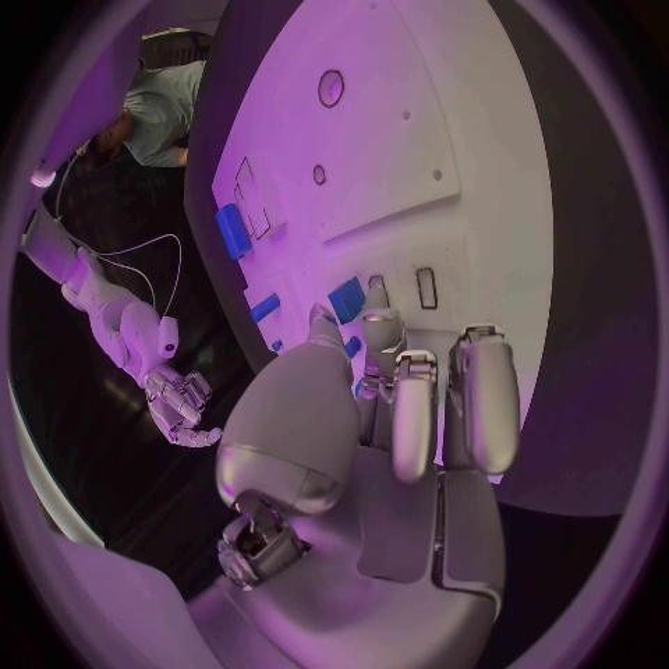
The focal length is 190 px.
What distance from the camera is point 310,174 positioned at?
13.0 cm

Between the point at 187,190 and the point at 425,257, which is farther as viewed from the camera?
the point at 187,190

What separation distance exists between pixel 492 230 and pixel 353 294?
102 mm

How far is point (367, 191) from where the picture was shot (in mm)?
109

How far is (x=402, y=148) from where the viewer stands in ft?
0.27

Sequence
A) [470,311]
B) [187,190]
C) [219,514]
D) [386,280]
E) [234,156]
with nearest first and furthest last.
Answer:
[470,311]
[386,280]
[234,156]
[187,190]
[219,514]

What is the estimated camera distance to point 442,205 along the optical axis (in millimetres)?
90

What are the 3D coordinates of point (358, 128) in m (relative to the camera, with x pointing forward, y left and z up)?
(0.091, -0.013, 0.101)

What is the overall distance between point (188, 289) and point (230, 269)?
1.567 ft

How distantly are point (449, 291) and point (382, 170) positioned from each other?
2.86 inches

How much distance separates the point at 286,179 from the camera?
151 millimetres

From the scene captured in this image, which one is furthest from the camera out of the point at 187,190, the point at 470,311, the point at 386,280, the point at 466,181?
the point at 187,190

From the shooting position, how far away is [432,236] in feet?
0.33

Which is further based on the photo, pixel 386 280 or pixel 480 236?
pixel 386 280

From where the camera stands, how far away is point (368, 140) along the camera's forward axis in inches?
3.59

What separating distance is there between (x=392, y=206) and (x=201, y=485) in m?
1.27

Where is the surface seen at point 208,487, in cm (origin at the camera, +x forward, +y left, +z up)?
(75.9, 70.1, -66.7)

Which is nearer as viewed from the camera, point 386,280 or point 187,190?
point 386,280

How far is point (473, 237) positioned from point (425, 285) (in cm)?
3.9

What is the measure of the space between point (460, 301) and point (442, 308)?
1.3 cm

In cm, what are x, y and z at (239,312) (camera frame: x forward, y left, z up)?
(45.5, 25.5, 4.5)

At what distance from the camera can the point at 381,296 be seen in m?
0.13

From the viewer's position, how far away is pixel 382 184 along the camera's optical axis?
0.10 meters
